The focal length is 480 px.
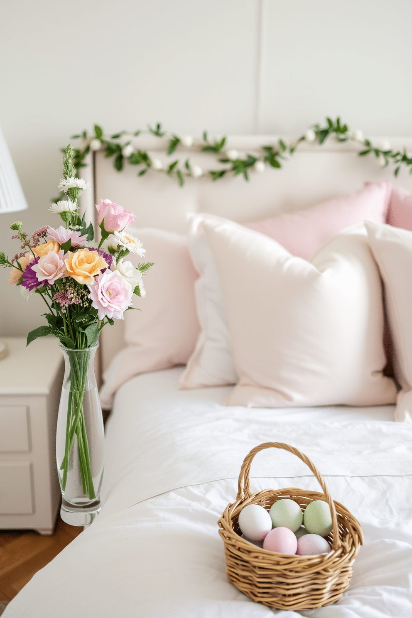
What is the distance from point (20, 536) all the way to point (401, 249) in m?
1.37

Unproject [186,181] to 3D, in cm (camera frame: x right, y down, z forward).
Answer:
(-7, -43, 164)

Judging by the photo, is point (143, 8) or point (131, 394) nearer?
point (131, 394)

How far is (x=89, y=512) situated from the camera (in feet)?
2.93

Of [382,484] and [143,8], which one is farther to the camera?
[143,8]

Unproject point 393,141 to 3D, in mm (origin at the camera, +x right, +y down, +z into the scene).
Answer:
(655, -586, 1686)

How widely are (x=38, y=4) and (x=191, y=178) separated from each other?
76 cm

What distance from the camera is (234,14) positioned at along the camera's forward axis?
1660mm

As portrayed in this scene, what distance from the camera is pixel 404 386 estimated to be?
1274mm

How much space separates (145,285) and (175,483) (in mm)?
713

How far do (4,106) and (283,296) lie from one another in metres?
1.20

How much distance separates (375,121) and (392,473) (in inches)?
53.9

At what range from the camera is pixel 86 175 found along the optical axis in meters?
1.59

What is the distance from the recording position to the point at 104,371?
1711 millimetres

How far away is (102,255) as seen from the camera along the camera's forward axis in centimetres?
81

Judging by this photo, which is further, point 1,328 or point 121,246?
point 1,328

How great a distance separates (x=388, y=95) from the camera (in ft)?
5.81

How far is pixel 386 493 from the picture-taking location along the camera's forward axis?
33.5 inches

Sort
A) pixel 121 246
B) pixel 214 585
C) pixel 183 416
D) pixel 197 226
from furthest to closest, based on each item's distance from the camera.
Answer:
pixel 197 226 → pixel 183 416 → pixel 121 246 → pixel 214 585

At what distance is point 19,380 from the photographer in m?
1.40

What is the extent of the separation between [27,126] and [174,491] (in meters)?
1.38

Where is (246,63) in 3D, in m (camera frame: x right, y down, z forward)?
(0.14, -0.87, 1.70)

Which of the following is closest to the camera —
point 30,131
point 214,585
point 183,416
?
point 214,585
